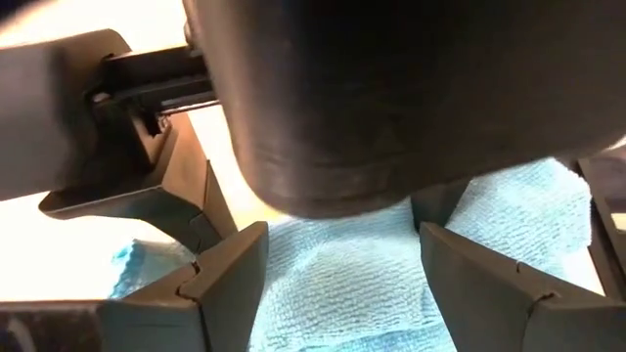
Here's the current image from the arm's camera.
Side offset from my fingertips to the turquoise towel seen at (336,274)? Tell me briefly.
0.3 centimeters left, roughly.

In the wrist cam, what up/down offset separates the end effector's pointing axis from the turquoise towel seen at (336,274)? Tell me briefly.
Around 0.8 centimeters down, I think.

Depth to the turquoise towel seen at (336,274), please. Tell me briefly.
The depth is 10.2 centimeters.

